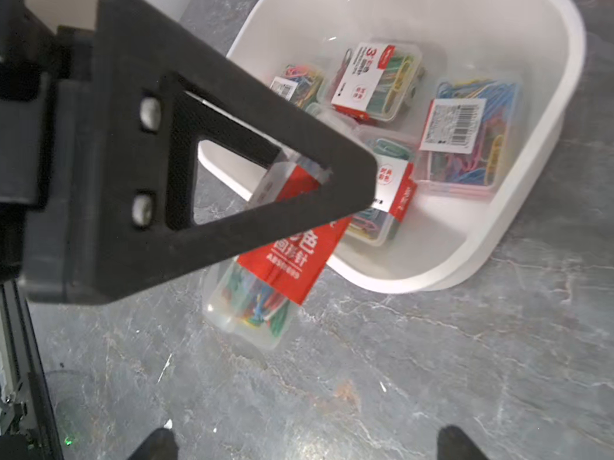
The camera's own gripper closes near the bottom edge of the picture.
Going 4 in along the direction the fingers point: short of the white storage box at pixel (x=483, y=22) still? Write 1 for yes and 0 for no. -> 1
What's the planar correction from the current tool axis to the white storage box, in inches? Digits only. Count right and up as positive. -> 3.8, 3.2
